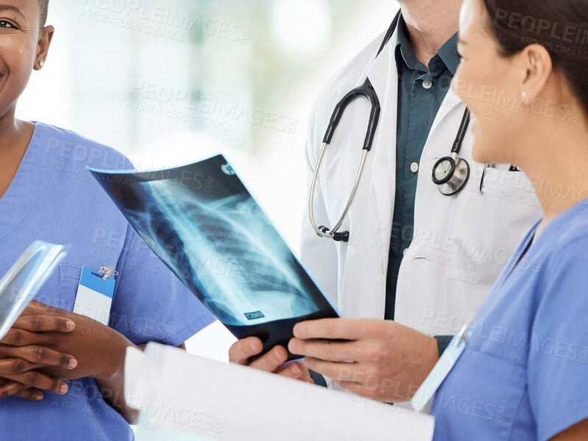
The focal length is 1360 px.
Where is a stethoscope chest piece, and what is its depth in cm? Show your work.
Pixel: (452, 165)
Endpoints: (445, 194), (466, 108)
Span in pixels = sqrt((466 - 445)^2 + (194 - 108)^2) = 89 px
Actual span: about 10.7 cm
Distance = focal length * actual span / span in pixels = 1360 * 10.7 / 89 = 163.5 cm
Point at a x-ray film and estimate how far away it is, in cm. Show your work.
Pixel: (219, 247)
Endpoints: (89, 170), (301, 320)
Span in pixels = sqrt((301 - 89)^2 + (320 - 170)^2) = 260 px
Actual span: about 26.5 cm
Distance = focal length * actual span / span in pixels = 1360 * 26.5 / 260 = 138.6 cm
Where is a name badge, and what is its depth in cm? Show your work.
Pixel: (439, 370)
Endpoints: (415, 410), (467, 326)
Span in pixels = sqrt((467 - 415)^2 + (410 - 326)^2) = 99 px
Actual span: about 9.8 cm
Distance = focal length * actual span / span in pixels = 1360 * 9.8 / 99 = 134.6 cm
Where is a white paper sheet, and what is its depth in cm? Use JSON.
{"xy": [282, 417], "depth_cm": 121.8}
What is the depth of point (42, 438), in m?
1.62
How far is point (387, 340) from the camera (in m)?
1.42
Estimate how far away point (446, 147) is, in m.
1.67
